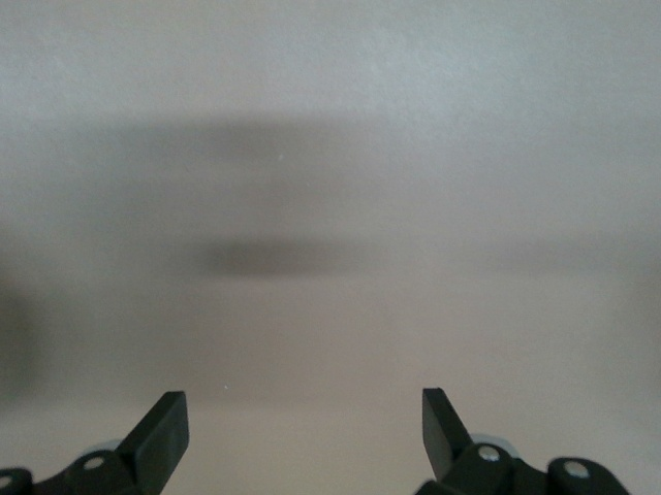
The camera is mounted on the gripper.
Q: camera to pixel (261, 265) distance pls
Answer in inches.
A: 14.2 in
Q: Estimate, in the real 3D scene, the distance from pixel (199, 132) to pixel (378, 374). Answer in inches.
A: 11.0 in
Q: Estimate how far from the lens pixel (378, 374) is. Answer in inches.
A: 15.7 in
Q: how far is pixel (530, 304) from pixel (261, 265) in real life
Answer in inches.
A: 9.8 in
